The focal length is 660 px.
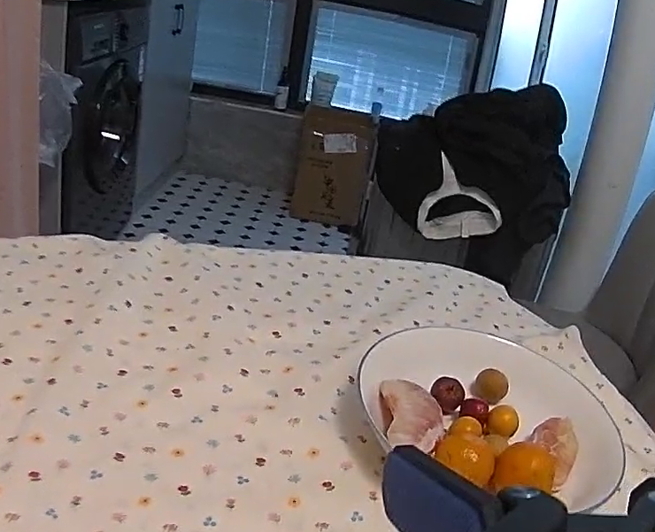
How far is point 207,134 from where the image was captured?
293.2cm

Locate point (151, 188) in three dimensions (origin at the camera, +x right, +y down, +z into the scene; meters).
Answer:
(-0.702, -0.319, 2.588)

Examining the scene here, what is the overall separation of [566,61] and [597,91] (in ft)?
1.29

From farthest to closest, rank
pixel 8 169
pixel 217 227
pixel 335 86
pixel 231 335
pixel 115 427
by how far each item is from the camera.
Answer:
pixel 335 86 > pixel 217 227 > pixel 8 169 > pixel 231 335 > pixel 115 427

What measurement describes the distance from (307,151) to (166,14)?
780 mm

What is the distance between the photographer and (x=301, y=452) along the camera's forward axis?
0.42 meters

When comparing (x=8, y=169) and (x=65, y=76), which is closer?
(x=8, y=169)

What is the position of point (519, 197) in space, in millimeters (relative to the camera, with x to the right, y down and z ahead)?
(404, -141, 1333)

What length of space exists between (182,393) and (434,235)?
1011 mm

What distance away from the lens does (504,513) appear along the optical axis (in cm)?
9.5

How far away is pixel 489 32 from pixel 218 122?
1.29m

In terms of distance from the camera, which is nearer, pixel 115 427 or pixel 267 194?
pixel 115 427

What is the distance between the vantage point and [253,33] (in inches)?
112.77

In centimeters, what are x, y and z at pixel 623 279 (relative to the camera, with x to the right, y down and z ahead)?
(65.9, 2.2, 135.0)

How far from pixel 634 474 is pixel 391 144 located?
103.5cm

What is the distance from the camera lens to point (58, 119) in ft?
4.96

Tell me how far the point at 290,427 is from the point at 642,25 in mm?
1240

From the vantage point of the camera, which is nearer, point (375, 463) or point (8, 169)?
point (375, 463)

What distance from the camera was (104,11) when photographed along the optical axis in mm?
1738

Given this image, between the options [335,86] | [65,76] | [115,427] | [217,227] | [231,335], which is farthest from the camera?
[335,86]

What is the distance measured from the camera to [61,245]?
0.60 m

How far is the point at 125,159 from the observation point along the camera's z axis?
210.5cm

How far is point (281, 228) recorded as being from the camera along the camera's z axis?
8.546ft
